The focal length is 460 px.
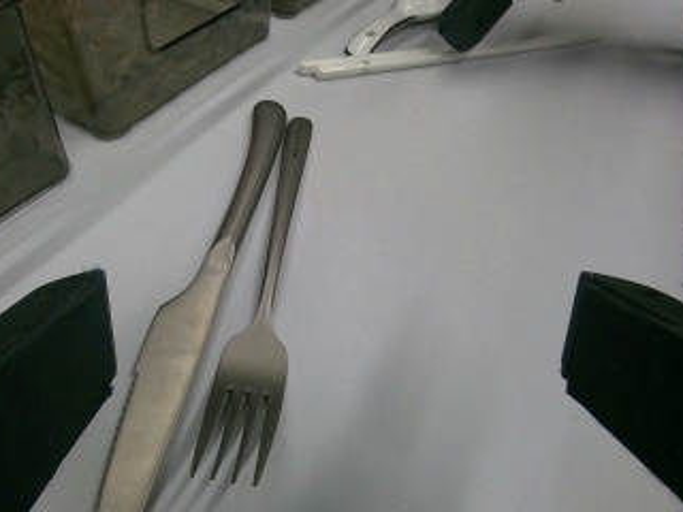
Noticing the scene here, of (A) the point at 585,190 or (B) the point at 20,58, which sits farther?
(A) the point at 585,190

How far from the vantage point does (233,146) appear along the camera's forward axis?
23.2cm

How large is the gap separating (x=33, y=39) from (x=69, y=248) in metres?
0.099

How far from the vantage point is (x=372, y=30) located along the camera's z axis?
31.2 cm

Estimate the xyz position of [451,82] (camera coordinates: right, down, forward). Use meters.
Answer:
(0.070, -0.112, 0.305)

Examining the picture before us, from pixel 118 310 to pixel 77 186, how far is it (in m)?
0.072

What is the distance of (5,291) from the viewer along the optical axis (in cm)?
16.0

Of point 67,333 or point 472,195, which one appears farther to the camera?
point 472,195

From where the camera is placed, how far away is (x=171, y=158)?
0.720ft

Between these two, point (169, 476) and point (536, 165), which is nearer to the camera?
point (169, 476)

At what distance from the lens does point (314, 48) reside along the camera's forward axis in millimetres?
309

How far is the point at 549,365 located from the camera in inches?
7.15

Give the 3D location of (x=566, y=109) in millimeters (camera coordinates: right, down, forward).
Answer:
(140, -92, 304)

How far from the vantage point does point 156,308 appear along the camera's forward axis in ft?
0.547

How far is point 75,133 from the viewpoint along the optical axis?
0.220 m

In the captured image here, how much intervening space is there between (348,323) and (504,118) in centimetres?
18.1

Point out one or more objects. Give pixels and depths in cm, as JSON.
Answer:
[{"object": "table knife", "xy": [197, 310], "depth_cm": 16.6}]

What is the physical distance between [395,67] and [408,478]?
0.814ft
